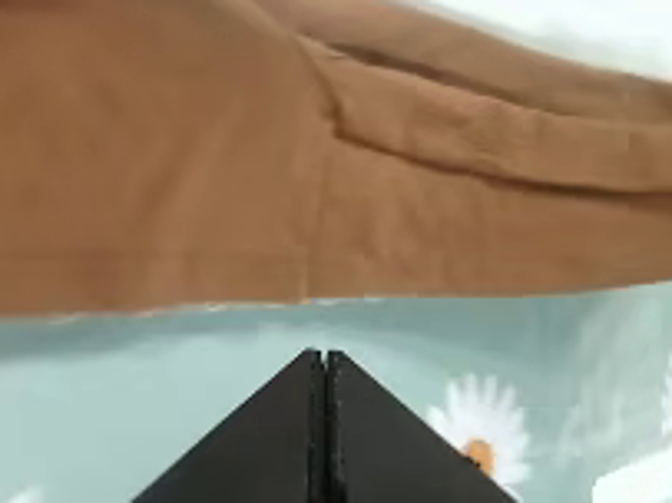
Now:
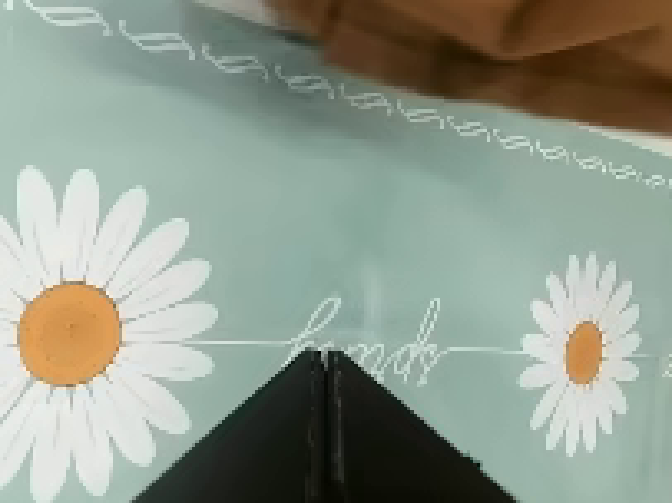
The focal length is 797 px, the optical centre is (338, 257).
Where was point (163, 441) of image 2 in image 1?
out of view
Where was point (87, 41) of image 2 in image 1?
out of view
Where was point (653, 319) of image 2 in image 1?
[542, 415]
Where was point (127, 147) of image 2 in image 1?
out of view
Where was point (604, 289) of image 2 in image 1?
[489, 405]
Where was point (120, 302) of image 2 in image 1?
out of view
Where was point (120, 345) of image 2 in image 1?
out of view
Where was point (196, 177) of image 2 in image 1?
[39, 445]
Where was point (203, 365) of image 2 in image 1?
out of view
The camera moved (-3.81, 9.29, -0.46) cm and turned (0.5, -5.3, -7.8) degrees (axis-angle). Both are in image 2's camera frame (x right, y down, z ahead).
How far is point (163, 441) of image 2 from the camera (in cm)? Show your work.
Same point in image 1: out of view, so can't triangulate
Depth by eye: about 31.5 cm
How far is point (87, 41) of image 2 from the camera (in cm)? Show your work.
Same point in image 1: out of view, so can't triangulate
Depth by eye: about 28.8 cm
